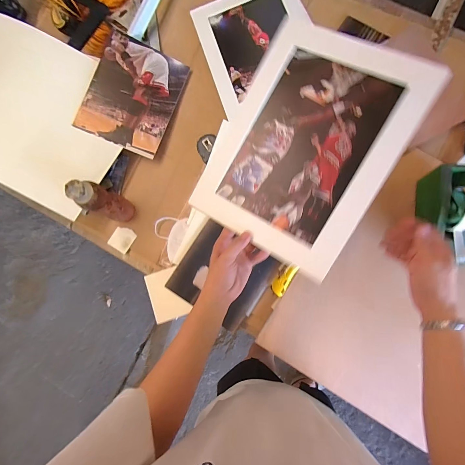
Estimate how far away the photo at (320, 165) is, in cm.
40.7
